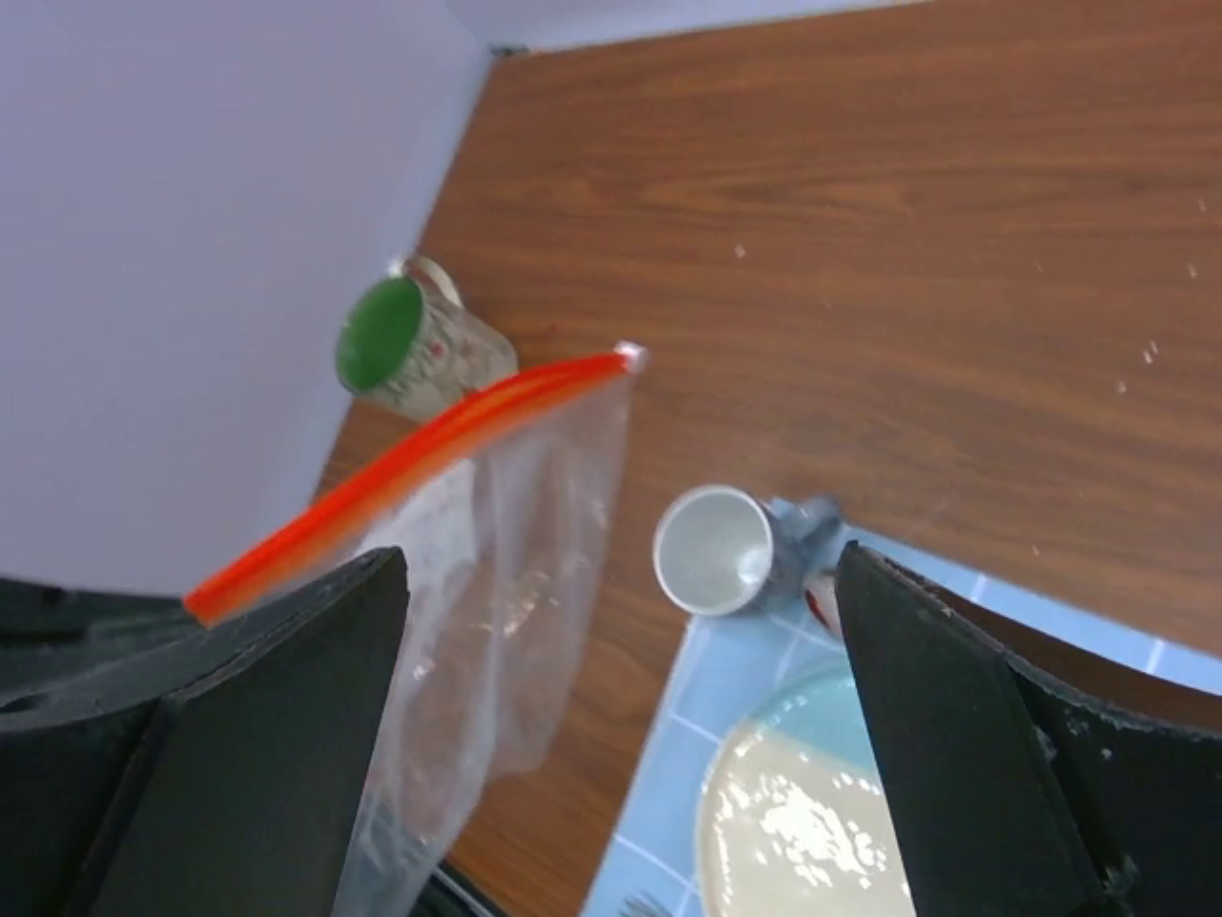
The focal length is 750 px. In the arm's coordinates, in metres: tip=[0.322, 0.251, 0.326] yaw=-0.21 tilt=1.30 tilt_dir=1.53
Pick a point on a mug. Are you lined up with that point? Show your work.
Mug: at (728, 554)
Where the gripper would land if lowered vertically: (943, 689)
Error right in the image ~ -0.095 m
Error up in the image ~ 0.075 m
Image right, in the arm's axes = (cos(yaw), sin(yaw)) = (cos(-0.21), sin(-0.21)) = (0.978, -0.208)
Image up, in the arm's axes = (-sin(yaw), cos(yaw)) = (0.208, 0.978)
Move = error right * image right + error up * image up = -0.095 * (0.978, -0.208) + 0.075 * (0.208, 0.978) = (-0.077, 0.093) m
New position = tip + move = (0.322, 0.251) + (-0.077, 0.093) = (0.245, 0.344) m
Distance to move = sqrt((-0.077)**2 + 0.093**2) = 0.121 m
Lined up (within 0.02 m)? 0.121 >= 0.02, so no
